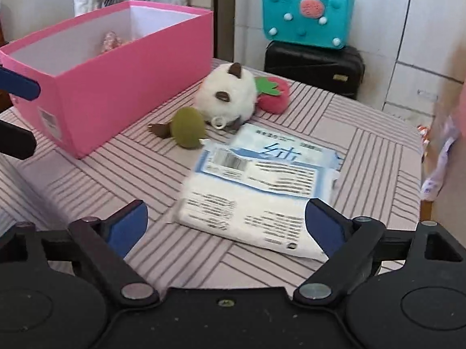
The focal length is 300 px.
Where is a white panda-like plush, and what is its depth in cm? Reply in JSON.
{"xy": [228, 95], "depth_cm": 35.1}
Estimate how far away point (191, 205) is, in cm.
26.2
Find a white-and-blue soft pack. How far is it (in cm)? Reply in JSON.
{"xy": [258, 192], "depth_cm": 27.0}
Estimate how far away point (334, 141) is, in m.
0.378
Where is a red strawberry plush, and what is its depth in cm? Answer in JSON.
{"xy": [276, 95], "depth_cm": 40.3}
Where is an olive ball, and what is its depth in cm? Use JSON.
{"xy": [189, 132], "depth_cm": 34.0}
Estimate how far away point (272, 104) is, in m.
0.409
